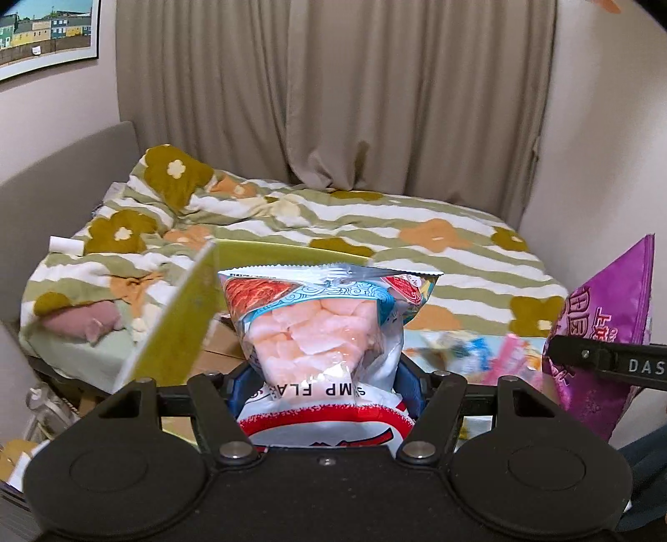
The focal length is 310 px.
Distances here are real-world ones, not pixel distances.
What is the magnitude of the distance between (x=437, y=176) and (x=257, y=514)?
1.603 meters

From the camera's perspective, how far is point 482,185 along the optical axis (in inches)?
54.40

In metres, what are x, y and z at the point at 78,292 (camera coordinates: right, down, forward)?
(-0.683, 0.007, 0.653)

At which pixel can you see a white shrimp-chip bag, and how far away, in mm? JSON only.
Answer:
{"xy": [321, 325], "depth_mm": 113}

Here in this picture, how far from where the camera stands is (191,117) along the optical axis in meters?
1.285

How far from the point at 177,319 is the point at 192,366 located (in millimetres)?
85

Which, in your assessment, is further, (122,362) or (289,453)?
(122,362)

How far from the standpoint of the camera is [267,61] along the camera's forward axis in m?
1.081

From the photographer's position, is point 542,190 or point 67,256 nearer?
point 67,256

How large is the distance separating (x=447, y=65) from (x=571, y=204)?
0.819 metres

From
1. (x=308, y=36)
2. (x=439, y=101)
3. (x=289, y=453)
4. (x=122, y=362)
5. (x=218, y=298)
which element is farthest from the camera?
(x=439, y=101)

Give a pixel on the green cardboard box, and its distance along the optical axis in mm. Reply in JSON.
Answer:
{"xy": [183, 329], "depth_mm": 382}

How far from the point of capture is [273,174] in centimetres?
149.1

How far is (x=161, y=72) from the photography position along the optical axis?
1.098 m

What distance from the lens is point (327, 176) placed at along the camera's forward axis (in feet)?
4.558

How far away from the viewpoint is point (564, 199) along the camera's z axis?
1.020 meters

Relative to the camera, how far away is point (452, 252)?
3.406ft

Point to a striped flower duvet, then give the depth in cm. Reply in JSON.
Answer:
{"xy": [333, 225], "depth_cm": 116.2}

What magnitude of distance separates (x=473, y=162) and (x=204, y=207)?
1.248 m

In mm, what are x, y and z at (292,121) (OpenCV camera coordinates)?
(-147, -721, 1189)
